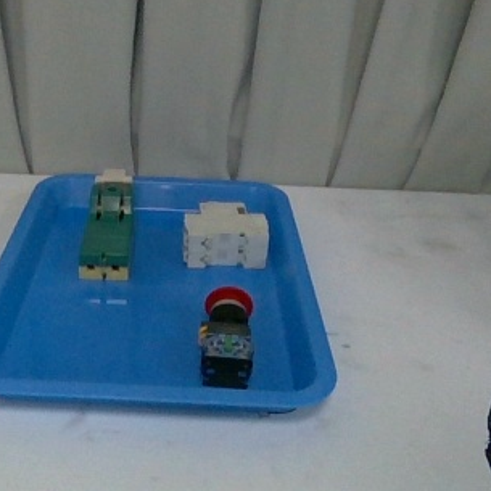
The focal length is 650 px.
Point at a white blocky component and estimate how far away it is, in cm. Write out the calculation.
Position in the image: (222, 234)
Endpoints: (184, 235), (268, 235)
Size in the image = 268 − 184 = 84 px
Actual size ≈ 7.6 cm
Distance = focal length × actual size / size in the image = 650 × 7.6 / 84 = 58.8 cm
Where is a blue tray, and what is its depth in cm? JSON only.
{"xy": [52, 335], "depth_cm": 51.1}
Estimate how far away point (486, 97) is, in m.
0.661
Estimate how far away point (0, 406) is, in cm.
44.4
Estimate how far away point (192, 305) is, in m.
0.548
